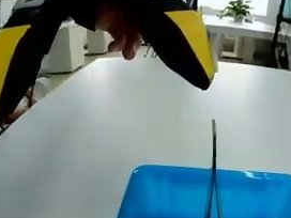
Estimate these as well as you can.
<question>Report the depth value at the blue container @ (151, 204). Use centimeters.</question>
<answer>16.4 centimeters.</answer>
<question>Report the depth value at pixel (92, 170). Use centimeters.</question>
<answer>24.0 centimeters.</answer>
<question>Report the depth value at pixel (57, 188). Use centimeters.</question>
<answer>21.8 centimeters.</answer>
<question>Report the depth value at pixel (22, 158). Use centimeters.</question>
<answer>26.9 centimeters.</answer>
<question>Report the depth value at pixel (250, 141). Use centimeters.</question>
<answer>26.4 centimeters.</answer>
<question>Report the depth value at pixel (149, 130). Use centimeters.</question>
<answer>30.4 centimeters.</answer>
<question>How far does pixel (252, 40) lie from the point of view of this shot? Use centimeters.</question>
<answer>242.9 centimeters.</answer>
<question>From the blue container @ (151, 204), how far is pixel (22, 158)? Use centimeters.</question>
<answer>20.3 centimeters.</answer>
